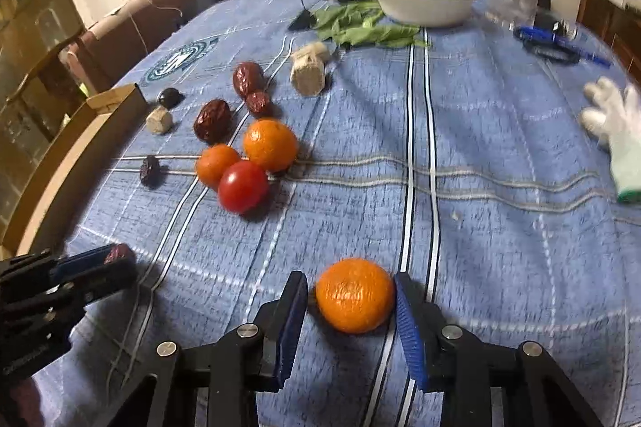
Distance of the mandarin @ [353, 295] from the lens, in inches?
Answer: 3.9 inches.
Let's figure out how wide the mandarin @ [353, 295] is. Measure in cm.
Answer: 3.1 centimetres.
